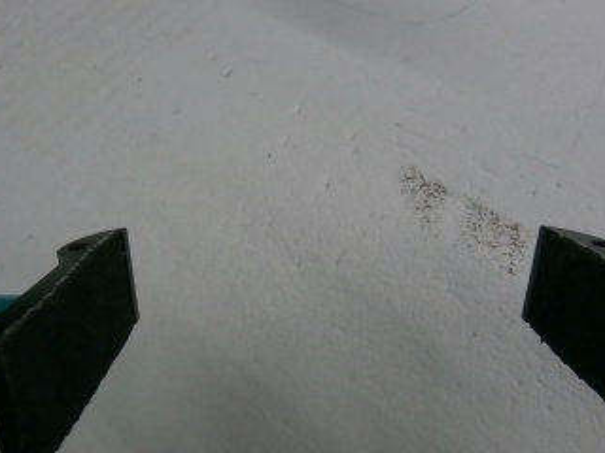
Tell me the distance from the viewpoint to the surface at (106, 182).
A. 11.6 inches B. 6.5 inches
B. 6.5 inches
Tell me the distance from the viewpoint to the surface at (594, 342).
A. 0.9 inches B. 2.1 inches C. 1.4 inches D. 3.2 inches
D. 3.2 inches
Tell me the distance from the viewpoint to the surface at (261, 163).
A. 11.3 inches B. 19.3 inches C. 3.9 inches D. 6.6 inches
D. 6.6 inches
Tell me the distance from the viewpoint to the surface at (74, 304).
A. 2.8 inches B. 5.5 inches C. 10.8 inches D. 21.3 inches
A. 2.8 inches
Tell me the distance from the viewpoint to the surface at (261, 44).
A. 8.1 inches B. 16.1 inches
A. 8.1 inches
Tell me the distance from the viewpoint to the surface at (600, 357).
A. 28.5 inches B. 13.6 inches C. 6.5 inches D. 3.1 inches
D. 3.1 inches
